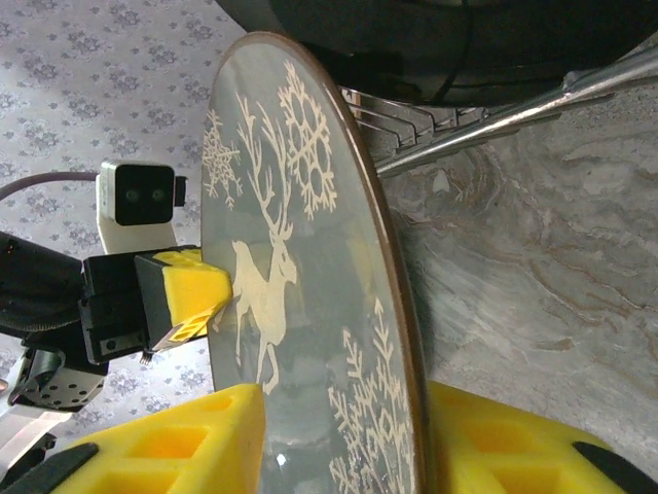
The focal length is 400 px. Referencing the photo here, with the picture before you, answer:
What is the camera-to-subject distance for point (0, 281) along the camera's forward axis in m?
0.269

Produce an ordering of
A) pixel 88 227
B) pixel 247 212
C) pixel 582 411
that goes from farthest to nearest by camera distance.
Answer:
1. pixel 88 227
2. pixel 582 411
3. pixel 247 212

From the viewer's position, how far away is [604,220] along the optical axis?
196 mm

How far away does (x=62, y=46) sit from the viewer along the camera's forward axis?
0.698 metres

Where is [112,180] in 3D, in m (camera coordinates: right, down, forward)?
(-0.139, -0.043, 0.255)

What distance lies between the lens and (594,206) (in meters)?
0.201

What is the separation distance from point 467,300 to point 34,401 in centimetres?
37.1

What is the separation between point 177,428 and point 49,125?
82.3 centimetres

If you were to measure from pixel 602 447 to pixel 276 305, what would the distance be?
11.7 centimetres

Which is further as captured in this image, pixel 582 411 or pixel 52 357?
pixel 52 357

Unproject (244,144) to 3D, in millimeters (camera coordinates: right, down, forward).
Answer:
(-35, -42, 165)

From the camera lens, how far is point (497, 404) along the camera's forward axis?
0.076 m

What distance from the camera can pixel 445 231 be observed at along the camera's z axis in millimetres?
314

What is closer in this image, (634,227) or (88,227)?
(634,227)

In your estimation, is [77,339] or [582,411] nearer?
[582,411]

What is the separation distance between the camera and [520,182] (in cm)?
24.5

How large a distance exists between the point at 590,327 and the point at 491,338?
0.071 meters

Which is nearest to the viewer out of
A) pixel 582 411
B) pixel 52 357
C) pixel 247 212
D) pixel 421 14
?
pixel 421 14

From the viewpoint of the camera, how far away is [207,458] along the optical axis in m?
0.060

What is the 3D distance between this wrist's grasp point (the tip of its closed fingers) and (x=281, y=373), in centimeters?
7.0

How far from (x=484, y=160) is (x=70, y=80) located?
752 millimetres

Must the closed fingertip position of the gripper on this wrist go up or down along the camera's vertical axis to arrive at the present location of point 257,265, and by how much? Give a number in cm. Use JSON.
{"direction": "up", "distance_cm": 2.8}

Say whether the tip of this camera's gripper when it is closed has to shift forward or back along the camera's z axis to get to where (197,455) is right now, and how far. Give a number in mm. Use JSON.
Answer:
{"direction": "back", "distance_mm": 32}

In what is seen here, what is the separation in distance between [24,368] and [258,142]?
34.3 cm

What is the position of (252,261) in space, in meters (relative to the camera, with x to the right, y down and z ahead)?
(-0.036, 0.007, 0.187)

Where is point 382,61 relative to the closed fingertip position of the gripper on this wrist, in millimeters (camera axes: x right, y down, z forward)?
(15, -92, 29)

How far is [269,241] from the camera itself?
6.26 inches
